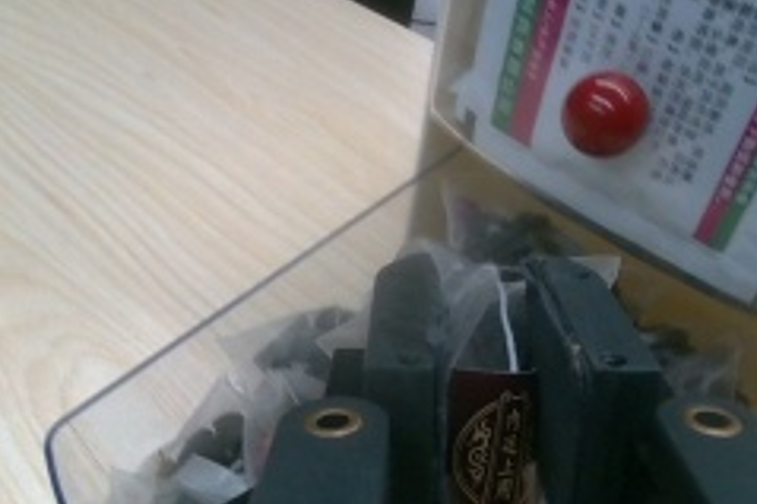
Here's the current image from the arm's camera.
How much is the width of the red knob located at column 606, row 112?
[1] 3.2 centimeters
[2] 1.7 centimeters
2
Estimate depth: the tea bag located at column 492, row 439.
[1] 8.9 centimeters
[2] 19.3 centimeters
1
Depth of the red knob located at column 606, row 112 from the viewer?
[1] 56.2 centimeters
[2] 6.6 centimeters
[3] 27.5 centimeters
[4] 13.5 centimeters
4
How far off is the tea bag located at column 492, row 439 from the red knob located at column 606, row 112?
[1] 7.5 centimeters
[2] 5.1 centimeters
1
